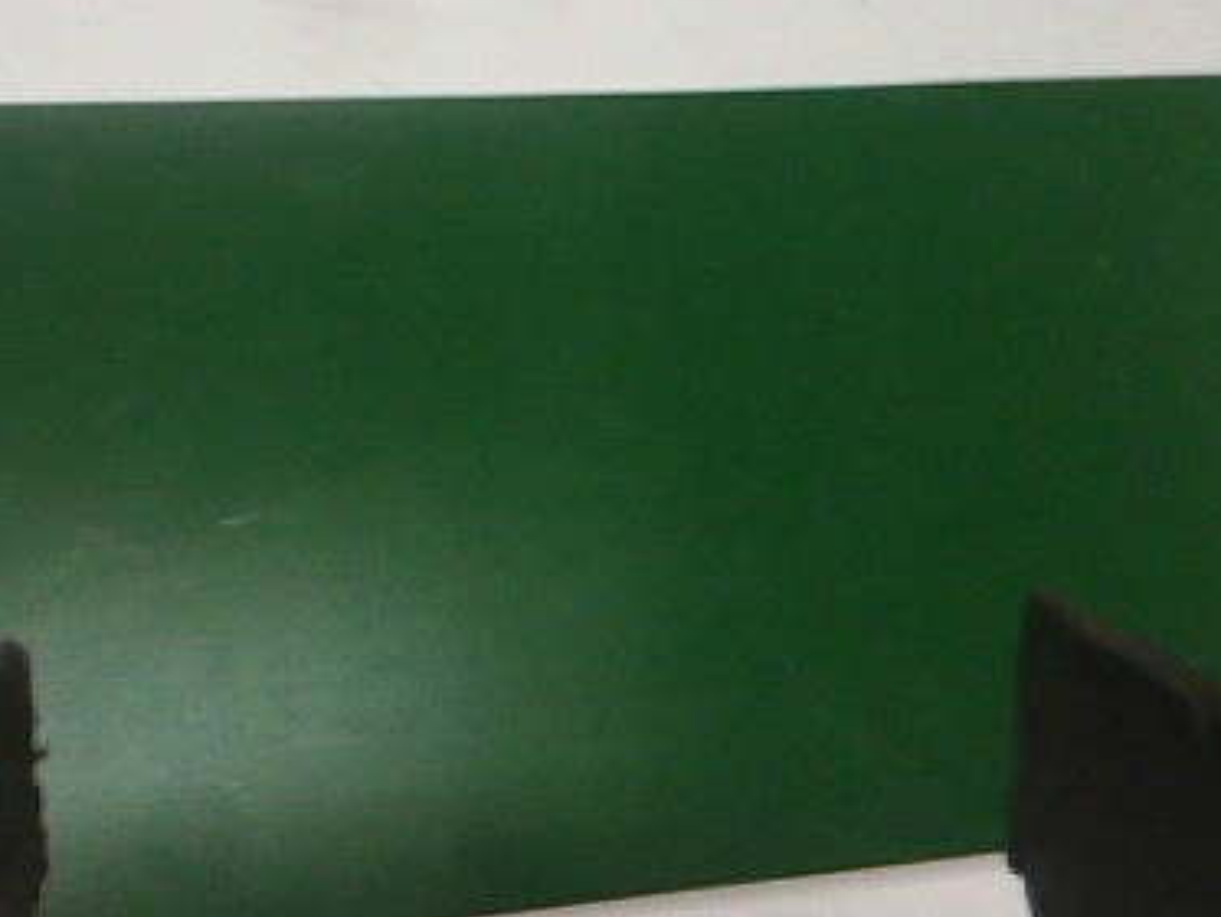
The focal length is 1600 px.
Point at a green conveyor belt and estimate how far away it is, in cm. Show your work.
Position in the image: (489, 502)
Endpoints: (512, 103), (528, 905)
Size in the image = sqrt((528 - 512)**2 + (905 - 103)**2) = 802 px
Physical size ~ 14.7 cm
Distance = focal length * physical size / size in the image = 1600 * 14.7 / 802 = 29.3 cm
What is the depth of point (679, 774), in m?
0.28
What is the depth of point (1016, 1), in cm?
41.2
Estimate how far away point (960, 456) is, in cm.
30.2
